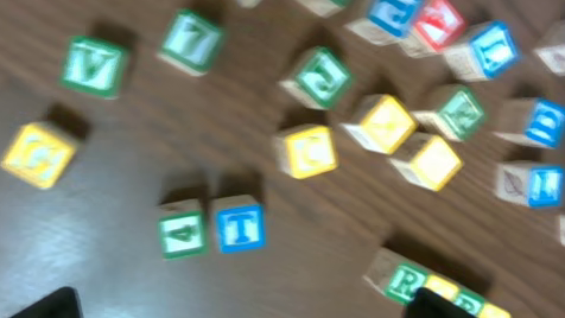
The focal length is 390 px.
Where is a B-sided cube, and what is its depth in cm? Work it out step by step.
Location: (381, 126)
Edge pixels: (360, 144), (401, 103)
Span in the image = √((401 - 360)² + (144 - 103)²) = 58 px
Real span ≈ 3.9 cm
Distance = focal length · real span / span in the image = 390 · 3.9 / 58 = 26.2 cm
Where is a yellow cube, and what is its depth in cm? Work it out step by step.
Location: (38, 156)
Edge pixels: (14, 139), (63, 168)
Span in the image = √((63 - 14)² + (168 - 139)²) = 57 px
Real span ≈ 3.2 cm
Distance = focal length · real span / span in the image = 390 · 3.2 / 57 = 21.9 cm
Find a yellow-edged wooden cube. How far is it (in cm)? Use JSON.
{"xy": [425, 160], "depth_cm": 27.7}
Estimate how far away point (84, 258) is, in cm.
27.5
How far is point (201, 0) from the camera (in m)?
0.259
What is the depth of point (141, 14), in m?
0.254
